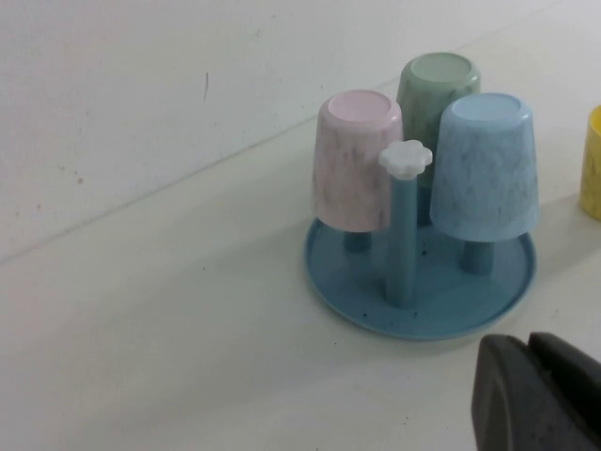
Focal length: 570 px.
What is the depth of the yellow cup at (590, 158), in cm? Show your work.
Real size ~ 8.7 cm
Edge pixels: (590, 116), (590, 214)
Size in the image = 214 - 116 = 98 px
Depth = focal length * real size / size in the image = 570 * 8.7 / 98 = 50.6 cm
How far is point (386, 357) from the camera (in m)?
0.426
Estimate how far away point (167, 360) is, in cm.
44.7
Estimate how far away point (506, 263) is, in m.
0.481
